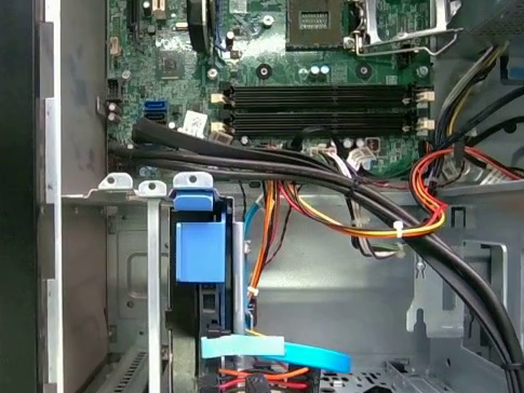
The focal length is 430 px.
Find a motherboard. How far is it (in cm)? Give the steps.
Pixel: (232, 51)
Edge pixels: (108, 68), (431, 68)
Size in pixels = 431 - 108 = 323 px
Actual size ≈ 24.5 cm
Depth = focal length * actual size / size in pixels = 430 * 24.5 / 323 = 32.6 cm
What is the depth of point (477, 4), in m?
0.273
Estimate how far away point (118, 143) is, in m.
0.328
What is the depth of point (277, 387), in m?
0.191
